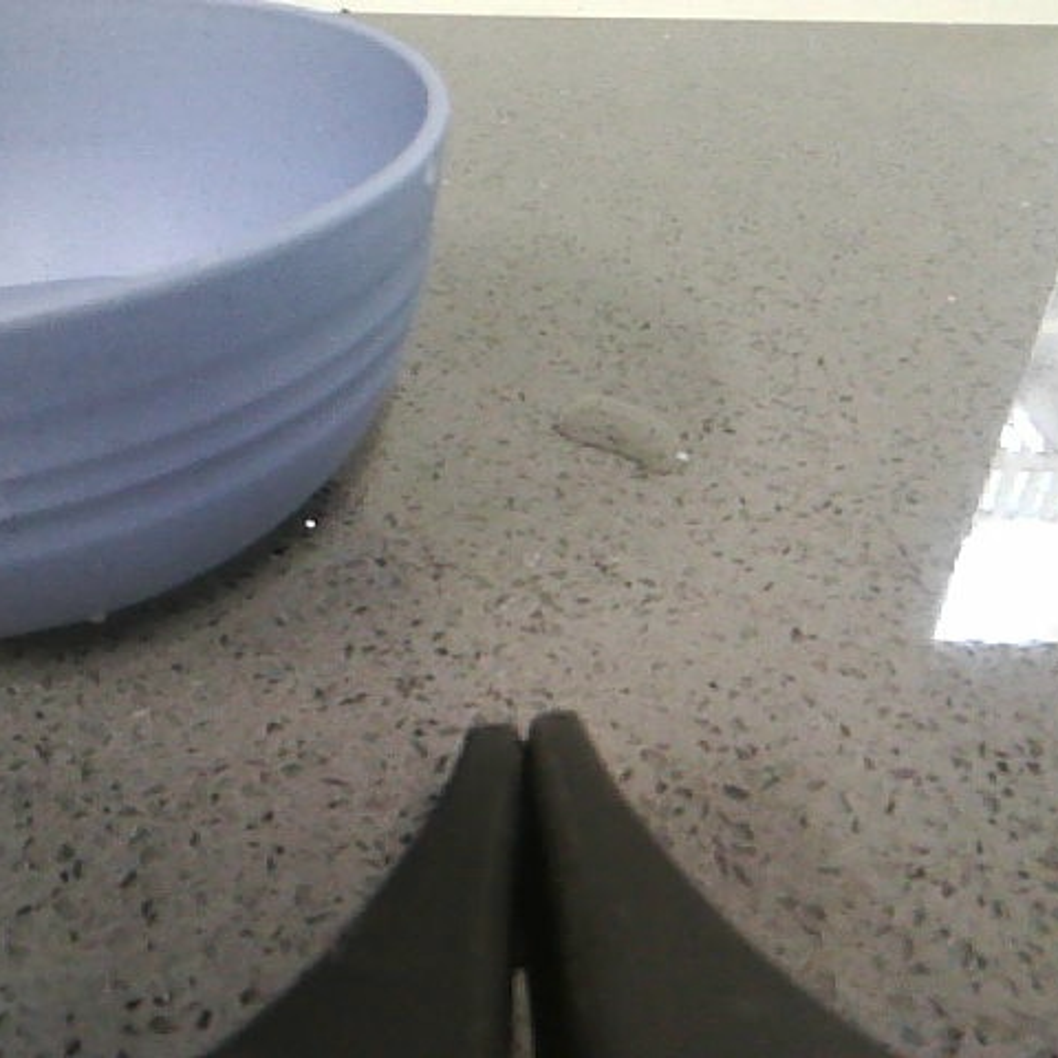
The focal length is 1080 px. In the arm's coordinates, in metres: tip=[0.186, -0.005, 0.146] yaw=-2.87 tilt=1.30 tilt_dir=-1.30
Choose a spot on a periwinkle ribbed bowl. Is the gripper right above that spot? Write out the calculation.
Periwinkle ribbed bowl: at (124, 230)
Going straight down, the gripper lands at: (543, 958)
Offset right in the picture ≈ -0.089 m
Offset up in the picture ≈ 0.160 m
Picture right, in the arm's axes = (cos(yaw), sin(yaw)) = (cos(-2.87), sin(-2.87)) = (-0.963, -0.268)
Picture up, in the arm's axes = (-sin(yaw), cos(yaw)) = (0.268, -0.963)
Move = offset right × picture right + offset up × picture up = -0.089 × (-0.963, -0.268) + 0.160 × (0.268, -0.963) = (0.129, -0.130) m
New position = tip + move = (0.186, -0.005) + (0.129, -0.130) = (0.315, -0.135) m
Length of the move = √(0.129² + (-0.130)²) = 0.183 m
Lined up (within 0.02 m)? 0.183 ≥ 0.02, so no
